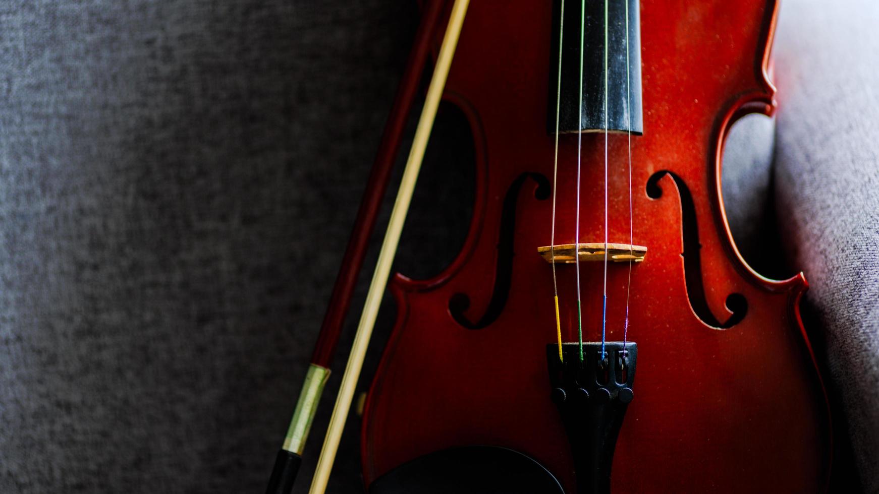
Q1. For this image, is the camera closer to pixel (198, 387) or not, when compared with the violin f-hole seen at (695, 258)?
Options: Yes | No
A1. No

Q2. For this image, is the camera closer to pixel (190, 171) or not, when compared with pixel (693, 232)?
Options: No | Yes
A2. No

Q3. How far apart are pixel (494, 338) and the violin bridge seen at (592, 253) in real space, point to point?
Options: 117 mm | 253 mm | 25 mm | 54 mm
A3. 54 mm

Q4. From the camera, how far is the violin bridge?
Options: 756 mm | 353 mm
A4. 353 mm

Q5. Determine the distance from the violin f-hole seen at (695, 258) to pixel (693, 232). (Unit: millimeters)
A5. 11 mm.

